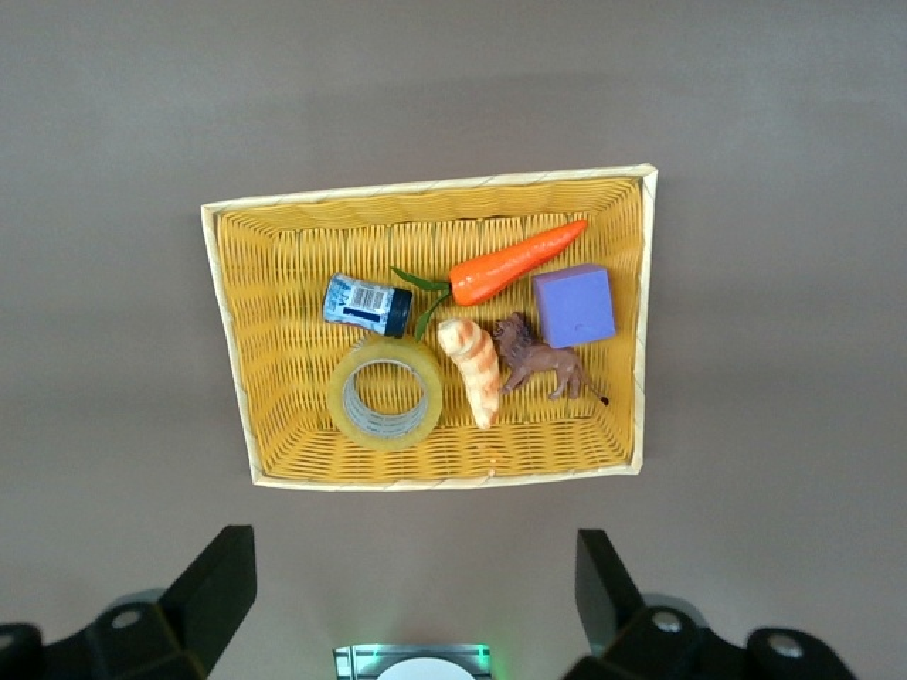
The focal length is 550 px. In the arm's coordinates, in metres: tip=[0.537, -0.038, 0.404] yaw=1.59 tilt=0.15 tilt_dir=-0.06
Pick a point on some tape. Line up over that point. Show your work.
Tape: pixel (376, 431)
Going straight down, the gripper lands at: (446, 299)
Offset right in the picture ≈ -0.070 m
Offset up in the picture ≈ -0.126 m
Picture right, in the arm's axes = (cos(yaw), sin(yaw)) = (cos(1.59), sin(1.59)) = (-0.019, 1.000)
Picture up, in the arm's axes = (-sin(yaw), cos(yaw)) = (-1.000, -0.019)
Move = offset right × picture right + offset up × picture up = -0.070 × (-0.019, 1.000) + (-0.126) × (-1.000, -0.019) = (0.127, -0.068) m
Target = tip + move = (0.537, -0.038) + (0.127, -0.068) = (0.664, -0.106) m
Length of the move = √(0.127² + (-0.068)²) = 0.144 m
Already lined up (within 0.02 m)? 0.144 ≥ 0.02, so no
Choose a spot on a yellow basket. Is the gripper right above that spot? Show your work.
Yellow basket: pixel (275, 247)
Going straight down, the gripper lands at: (446, 299)
Offset right in the picture ≈ -0.164 m
Offset up in the picture ≈ 0.052 m
Picture right, in the arm's axes = (cos(yaw), sin(yaw)) = (cos(1.59), sin(1.59)) = (-0.019, 1.000)
Picture up, in the arm's axes = (-sin(yaw), cos(yaw)) = (-1.000, -0.019)
Move = offset right × picture right + offset up × picture up = -0.164 × (-0.019, 1.000) + 0.052 × (-1.000, -0.019) = (-0.049, -0.165) m
Target = tip + move = (0.537, -0.038) + (-0.049, -0.165) = (0.488, -0.203) m
Length of the move = √((-0.049)² + (-0.165)²) = 0.172 m
Lined up (within 0.02 m)? 0.172 ≥ 0.02, so no
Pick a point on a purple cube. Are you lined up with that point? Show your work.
Purple cube: pixel (571, 296)
Going straight down, the gripper lands at: (446, 299)
Offset right in the picture ≈ 0.112 m
Offset up in the picture ≈ 0.011 m
Picture right, in the arm's axes = (cos(yaw), sin(yaw)) = (cos(1.59), sin(1.59)) = (-0.019, 1.000)
Picture up, in the arm's axes = (-sin(yaw), cos(yaw)) = (-1.000, -0.019)
Move = offset right × picture right + offset up × picture up = 0.112 × (-0.019, 1.000) + 0.011 × (-1.000, -0.019) = (-0.013, 0.112) m
Target = tip + move = (0.537, -0.038) + (-0.013, 0.112) = (0.524, 0.074) m
Length of the move = √((-0.013)² + 0.112²) = 0.113 m
Lined up (within 0.02 m)? 0.113 ≥ 0.02, so no
